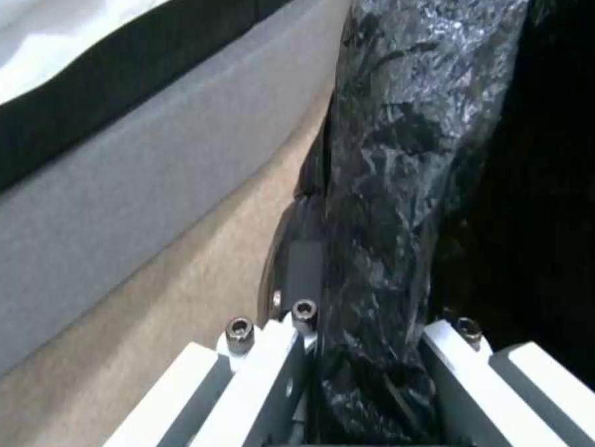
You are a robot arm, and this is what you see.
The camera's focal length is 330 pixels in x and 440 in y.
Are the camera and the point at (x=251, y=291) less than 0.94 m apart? Yep.
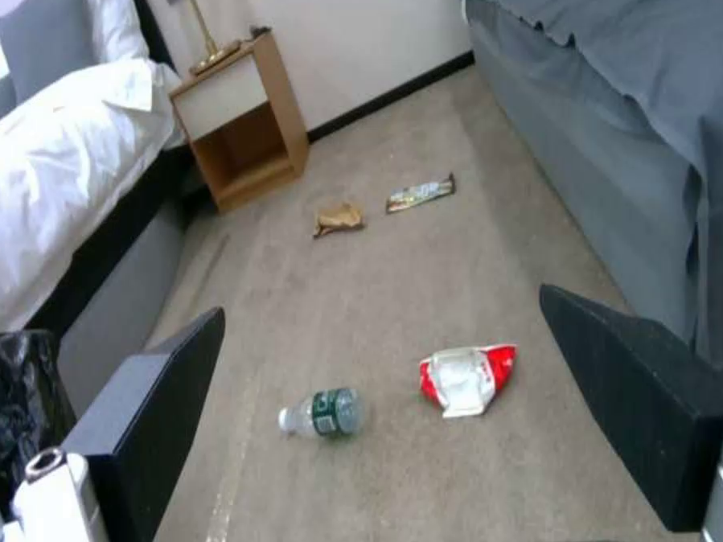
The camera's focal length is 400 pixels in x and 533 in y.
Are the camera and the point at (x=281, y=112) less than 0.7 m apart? Nope.
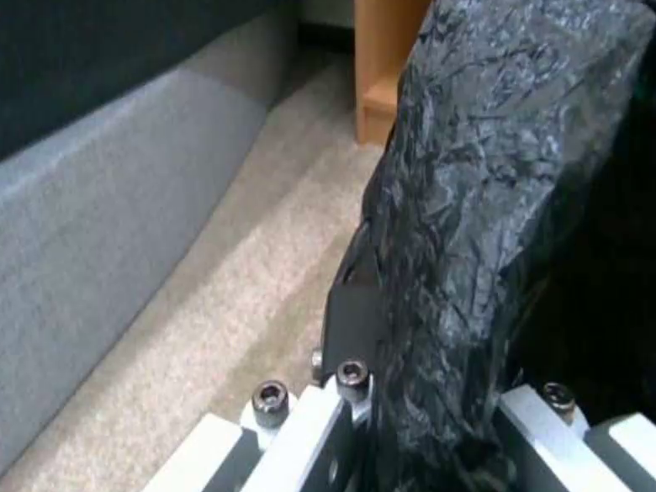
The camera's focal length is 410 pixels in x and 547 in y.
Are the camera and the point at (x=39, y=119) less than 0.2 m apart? Nope.
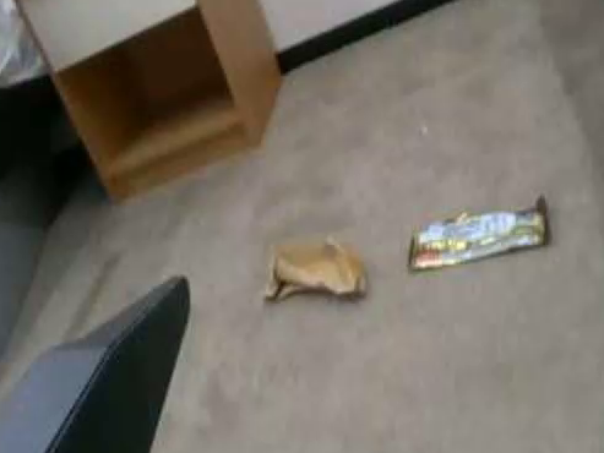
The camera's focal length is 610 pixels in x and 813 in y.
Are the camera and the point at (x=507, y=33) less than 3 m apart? Yep.
